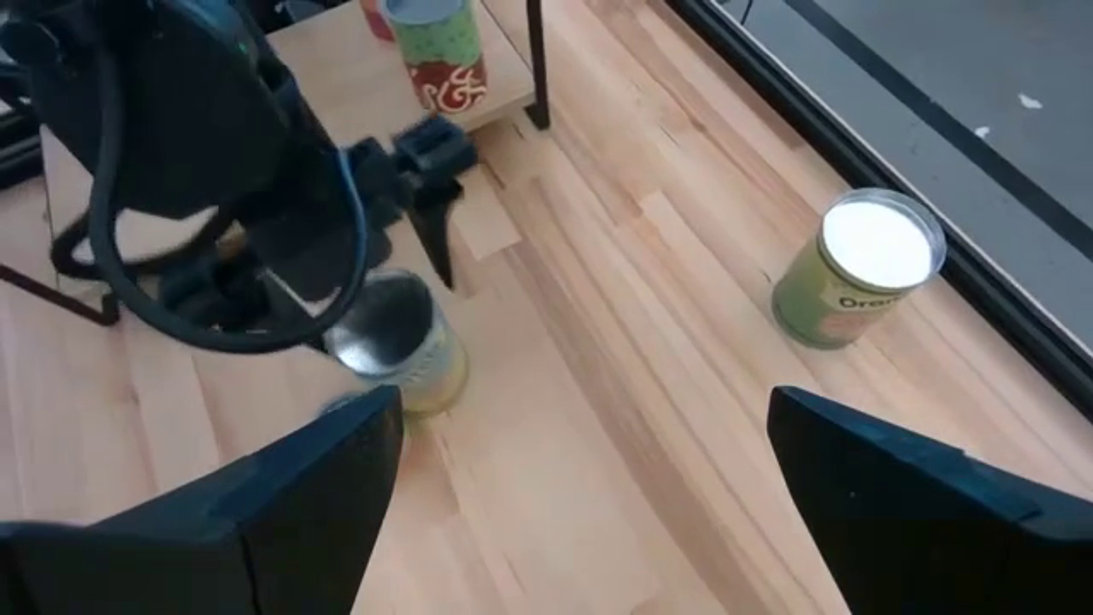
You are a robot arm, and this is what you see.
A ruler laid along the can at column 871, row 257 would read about 11.4 cm.
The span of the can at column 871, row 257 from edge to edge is 6.5 cm.
